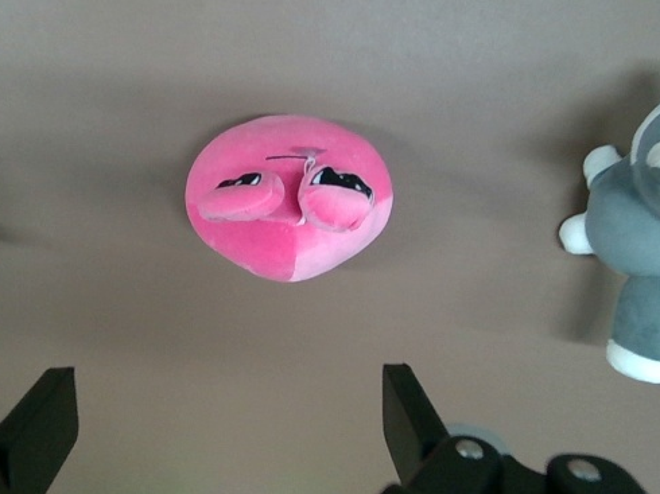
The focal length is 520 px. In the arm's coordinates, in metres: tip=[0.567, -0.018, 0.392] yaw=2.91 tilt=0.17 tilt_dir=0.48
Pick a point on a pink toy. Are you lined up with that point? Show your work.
Pink toy: pixel (290, 193)
Spot straight below the gripper: (286, 198)
Error right in the image ≈ 0.001 m
Error up in the image ≈ -0.001 m
Image right, in the arm's axes = (cos(yaw), sin(yaw)) = (cos(2.91), sin(2.91)) = (-0.973, 0.230)
Image up, in the arm's axes = (-sin(yaw), cos(yaw)) = (-0.230, -0.973)
Move = error right × image right + error up × image up = 0.001 × (-0.973, 0.230) + (-0.001) × (-0.230, -0.973) = (-0.001, 0.001) m
Goal = tip + move = (0.567, -0.018) + (-0.001, 0.001) = (0.566, -0.017) m
Length of the move = √((-0.001)² + 0.001²) = 0.001 m
Lined up (within 0.02 m)? 0.001 < 0.02, so yes
